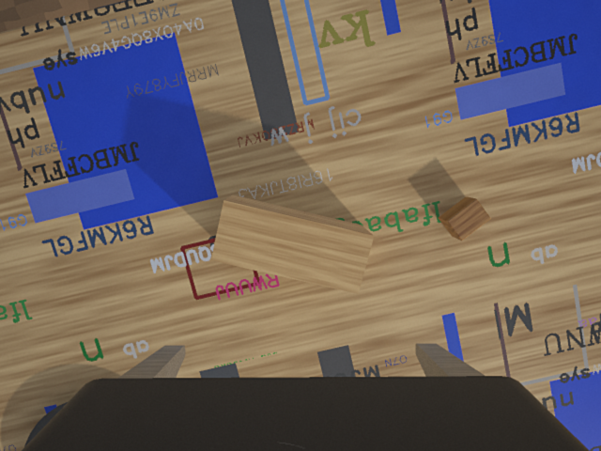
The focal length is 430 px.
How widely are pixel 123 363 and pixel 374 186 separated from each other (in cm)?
26.9

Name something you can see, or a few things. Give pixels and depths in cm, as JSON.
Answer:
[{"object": "block", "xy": [292, 243], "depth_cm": 31.1}]

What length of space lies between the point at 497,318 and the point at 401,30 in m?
0.257

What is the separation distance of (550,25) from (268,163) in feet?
0.823

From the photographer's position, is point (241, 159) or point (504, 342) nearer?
point (241, 159)

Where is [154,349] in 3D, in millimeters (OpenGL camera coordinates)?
(-130, -109, -375)

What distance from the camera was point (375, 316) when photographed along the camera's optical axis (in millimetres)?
377

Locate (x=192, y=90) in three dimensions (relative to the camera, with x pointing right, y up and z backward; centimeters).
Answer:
(-8.7, 10.9, -34.4)

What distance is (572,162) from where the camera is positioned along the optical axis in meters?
0.362

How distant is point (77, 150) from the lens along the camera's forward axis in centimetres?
34.7

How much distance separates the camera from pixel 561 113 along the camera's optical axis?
0.356m

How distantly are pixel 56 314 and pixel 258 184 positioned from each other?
210 mm

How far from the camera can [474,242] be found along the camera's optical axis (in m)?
0.370

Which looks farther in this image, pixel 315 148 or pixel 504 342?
pixel 504 342

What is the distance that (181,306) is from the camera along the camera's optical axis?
370mm

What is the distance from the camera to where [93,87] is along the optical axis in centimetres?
34.1

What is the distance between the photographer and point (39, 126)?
0.344 metres
